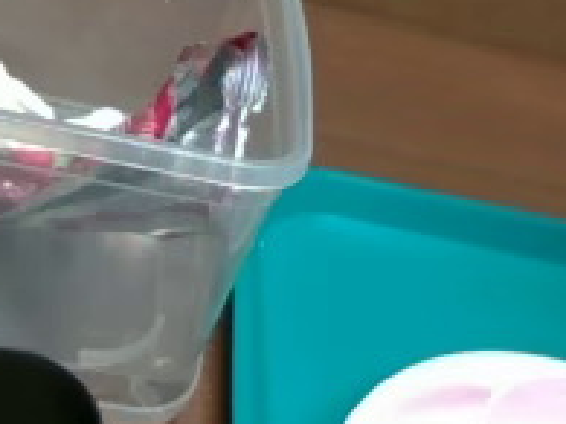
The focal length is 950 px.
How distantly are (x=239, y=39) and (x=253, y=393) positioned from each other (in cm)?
11.8

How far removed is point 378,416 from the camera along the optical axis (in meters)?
0.309

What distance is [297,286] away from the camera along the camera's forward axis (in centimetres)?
38.2

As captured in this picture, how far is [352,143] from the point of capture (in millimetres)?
491

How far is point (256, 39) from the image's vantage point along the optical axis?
0.920 ft

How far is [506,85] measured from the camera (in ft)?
1.966

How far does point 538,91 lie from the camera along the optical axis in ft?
1.997

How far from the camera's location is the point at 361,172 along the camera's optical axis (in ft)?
1.543

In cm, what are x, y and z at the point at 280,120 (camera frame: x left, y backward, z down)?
(0.2, -27.9, -2.7)

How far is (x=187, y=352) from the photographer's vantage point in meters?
0.295

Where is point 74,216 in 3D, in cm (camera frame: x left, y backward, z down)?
(5.7, -24.9, 0.1)

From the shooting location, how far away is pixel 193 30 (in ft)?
1.319

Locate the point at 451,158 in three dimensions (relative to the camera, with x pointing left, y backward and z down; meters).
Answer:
(-0.085, -0.509, -0.028)
